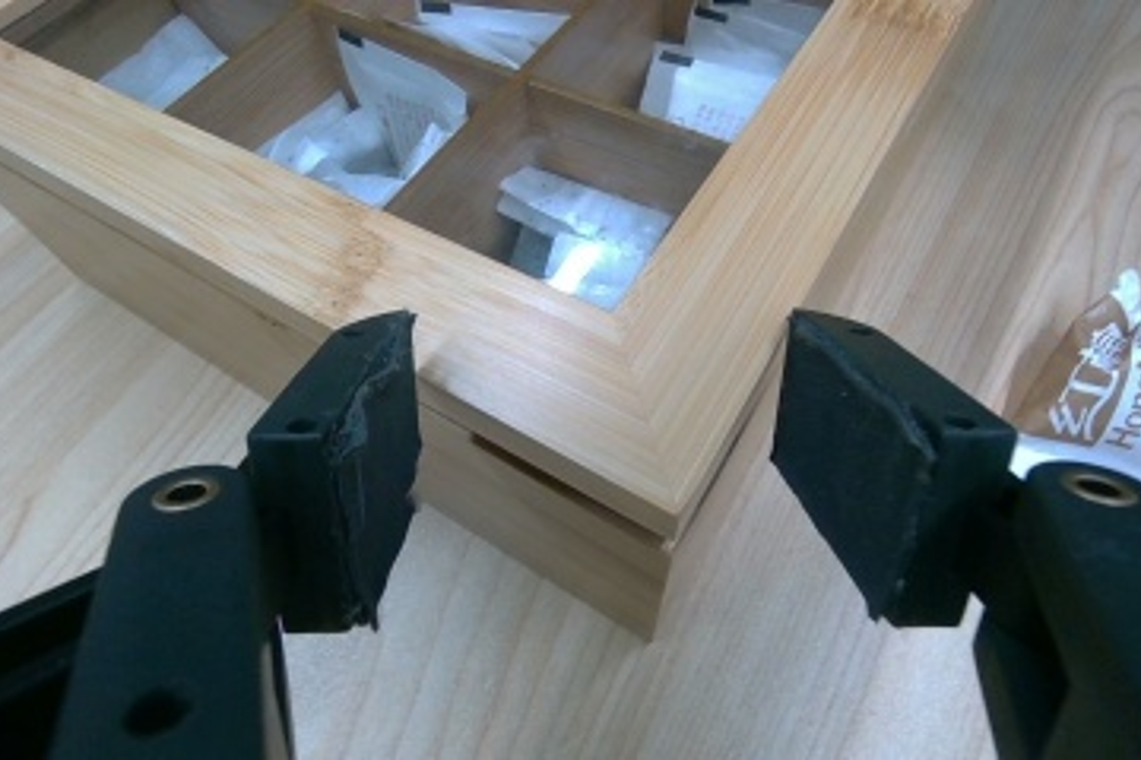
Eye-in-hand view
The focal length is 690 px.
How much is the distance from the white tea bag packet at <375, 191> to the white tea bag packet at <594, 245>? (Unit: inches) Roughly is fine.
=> 2
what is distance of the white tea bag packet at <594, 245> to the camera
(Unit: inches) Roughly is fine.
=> 6
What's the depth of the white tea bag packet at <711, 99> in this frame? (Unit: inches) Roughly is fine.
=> 7
